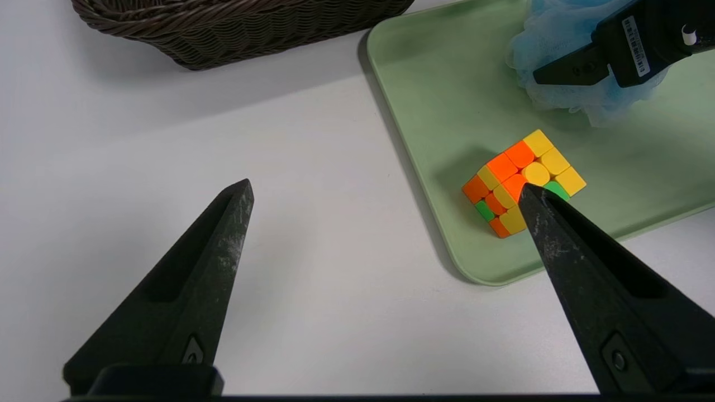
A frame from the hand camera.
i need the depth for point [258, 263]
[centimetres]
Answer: 29.1 centimetres
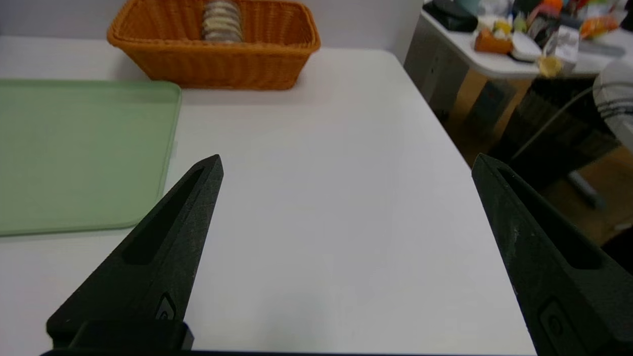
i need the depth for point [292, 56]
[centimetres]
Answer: 47.1 centimetres
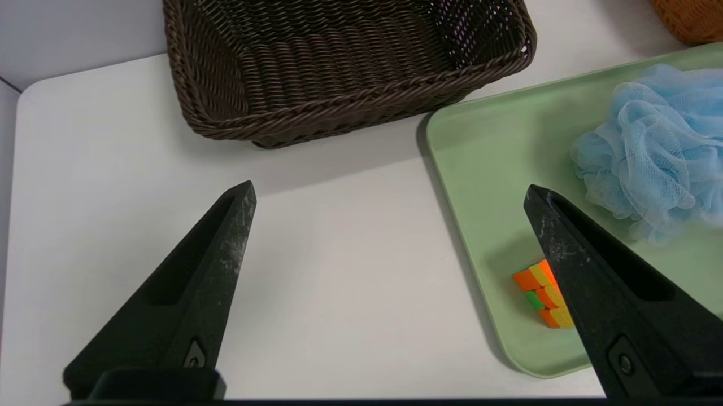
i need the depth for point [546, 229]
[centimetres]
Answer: 11.0 centimetres
